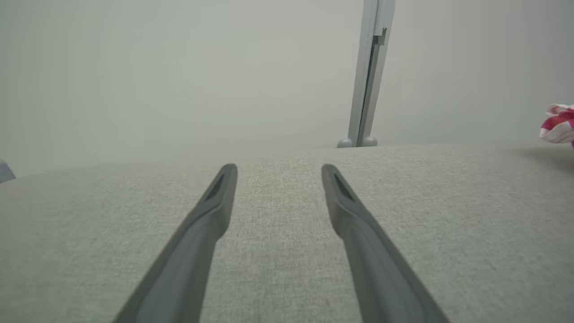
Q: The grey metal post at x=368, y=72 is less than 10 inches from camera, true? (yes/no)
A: no
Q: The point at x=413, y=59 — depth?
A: 19.7 inches
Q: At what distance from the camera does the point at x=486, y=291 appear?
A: 4.5 inches
